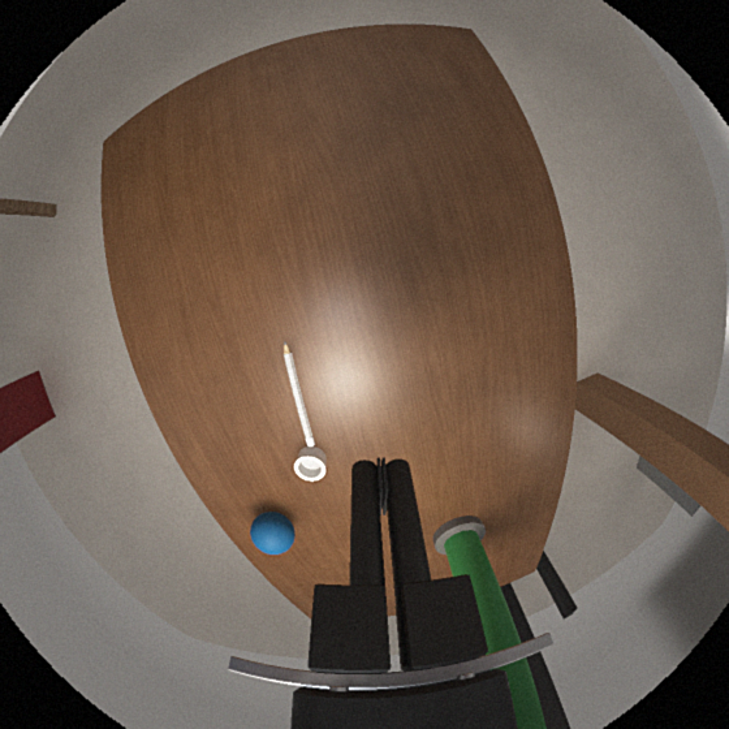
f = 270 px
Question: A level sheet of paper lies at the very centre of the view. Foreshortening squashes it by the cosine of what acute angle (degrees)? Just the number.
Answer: 16

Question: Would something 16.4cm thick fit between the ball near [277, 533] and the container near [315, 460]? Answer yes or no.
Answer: no

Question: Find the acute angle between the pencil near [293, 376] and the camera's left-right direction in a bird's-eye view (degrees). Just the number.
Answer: 81

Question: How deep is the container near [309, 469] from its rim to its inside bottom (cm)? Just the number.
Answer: 1.7

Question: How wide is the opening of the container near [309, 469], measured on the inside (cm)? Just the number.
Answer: 2.9

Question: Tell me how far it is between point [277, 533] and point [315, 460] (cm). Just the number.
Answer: 13.0

